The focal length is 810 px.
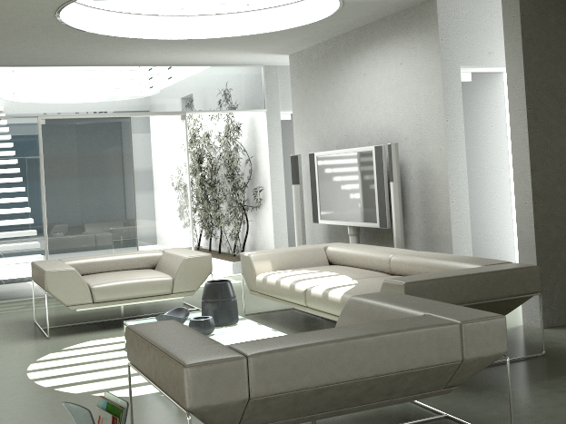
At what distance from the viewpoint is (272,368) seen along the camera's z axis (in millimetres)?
3134

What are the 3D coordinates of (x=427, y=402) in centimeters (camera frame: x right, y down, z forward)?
(76, 101, 433)

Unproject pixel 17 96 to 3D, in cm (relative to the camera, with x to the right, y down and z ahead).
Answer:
(-307, -134, 927)

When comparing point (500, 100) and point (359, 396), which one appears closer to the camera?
point (359, 396)

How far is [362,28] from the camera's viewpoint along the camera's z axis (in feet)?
26.4

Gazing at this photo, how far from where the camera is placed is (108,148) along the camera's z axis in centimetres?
967

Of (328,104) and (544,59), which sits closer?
(544,59)

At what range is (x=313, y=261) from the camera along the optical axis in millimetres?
7255

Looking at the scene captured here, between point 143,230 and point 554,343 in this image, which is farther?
point 143,230

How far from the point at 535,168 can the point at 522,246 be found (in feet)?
1.97

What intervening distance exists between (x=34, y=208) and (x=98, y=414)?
6033 mm

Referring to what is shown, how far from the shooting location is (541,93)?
235 inches

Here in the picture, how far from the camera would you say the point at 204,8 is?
8024 millimetres

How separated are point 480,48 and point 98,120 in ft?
15.5

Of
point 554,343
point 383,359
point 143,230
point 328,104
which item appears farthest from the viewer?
point 143,230

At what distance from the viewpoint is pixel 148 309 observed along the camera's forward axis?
26.5 feet

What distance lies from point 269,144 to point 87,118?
2.37m

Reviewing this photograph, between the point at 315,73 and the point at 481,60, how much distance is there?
249 cm

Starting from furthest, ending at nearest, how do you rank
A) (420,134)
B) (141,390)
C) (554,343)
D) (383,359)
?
(420,134) > (554,343) > (141,390) > (383,359)

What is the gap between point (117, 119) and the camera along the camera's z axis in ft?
31.8

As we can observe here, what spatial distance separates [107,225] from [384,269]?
438 cm

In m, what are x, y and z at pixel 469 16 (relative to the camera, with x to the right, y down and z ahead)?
(1.63, -1.71, 6.96)

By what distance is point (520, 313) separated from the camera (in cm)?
663
